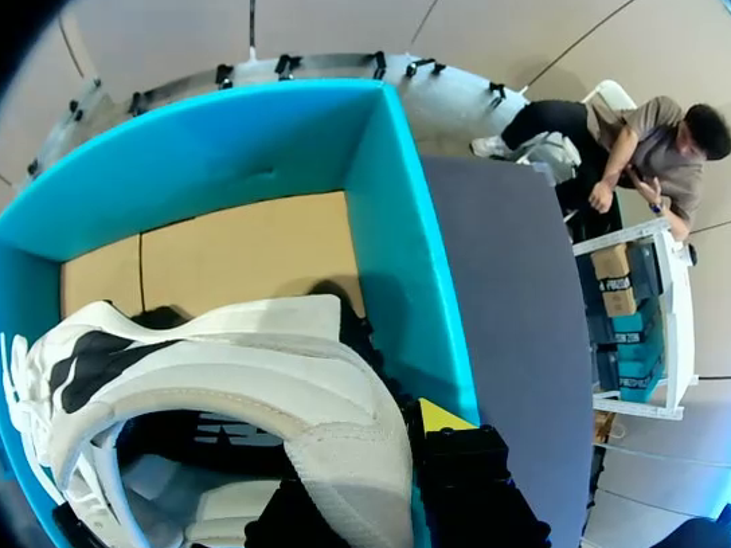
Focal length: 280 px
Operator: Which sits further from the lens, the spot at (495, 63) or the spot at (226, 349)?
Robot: The spot at (495, 63).
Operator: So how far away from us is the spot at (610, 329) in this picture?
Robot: 873 millimeters.
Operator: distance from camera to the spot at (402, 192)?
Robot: 138 millimeters.
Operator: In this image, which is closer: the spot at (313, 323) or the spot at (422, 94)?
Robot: The spot at (313, 323).
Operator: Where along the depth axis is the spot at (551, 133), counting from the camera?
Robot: 1030 millimeters.
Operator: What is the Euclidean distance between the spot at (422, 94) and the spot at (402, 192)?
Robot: 1562 millimeters.
